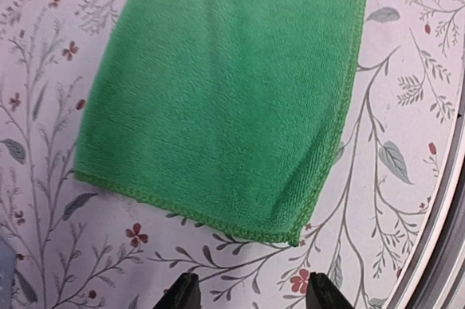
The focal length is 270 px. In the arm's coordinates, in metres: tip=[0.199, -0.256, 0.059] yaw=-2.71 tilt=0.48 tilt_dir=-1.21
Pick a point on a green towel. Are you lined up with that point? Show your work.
Green towel: pixel (217, 108)
Going straight down, the gripper lands at: (250, 243)
Gap right in the image ~ -0.018 m
Gap up in the image ~ 0.075 m
Image right, in the arm's axes = (cos(yaw), sin(yaw)) = (cos(-2.71), sin(-2.71)) = (-0.908, -0.418)
Image up, in the arm's axes = (-sin(yaw), cos(yaw)) = (0.418, -0.908)
Move = gap right * image right + gap up * image up = -0.018 * (-0.908, -0.418) + 0.075 * (0.418, -0.908) = (0.048, -0.061) m
Target = tip + move = (0.199, -0.256) + (0.048, -0.061) = (0.247, -0.317) m
Length of the move = sqrt(0.048**2 + (-0.061)**2) = 0.078 m
Lined up (within 0.02 m)? 0.078 >= 0.02, so no
